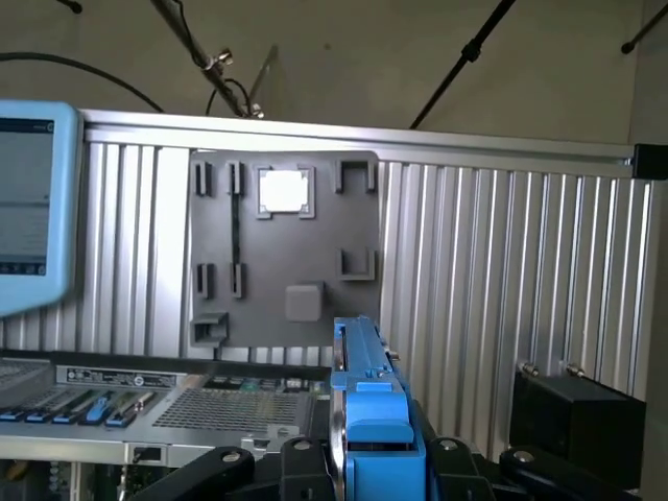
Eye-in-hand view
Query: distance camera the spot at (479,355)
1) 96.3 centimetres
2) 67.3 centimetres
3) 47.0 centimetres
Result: 3)
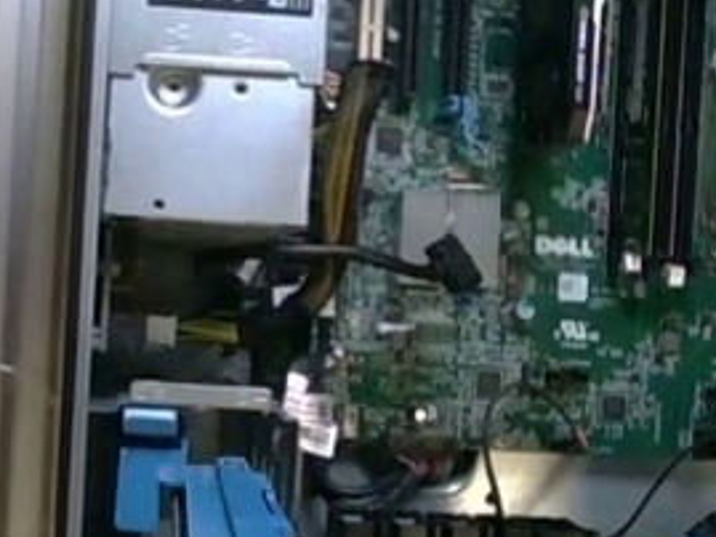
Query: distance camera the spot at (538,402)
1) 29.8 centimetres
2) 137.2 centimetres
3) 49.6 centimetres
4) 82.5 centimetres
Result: 3)
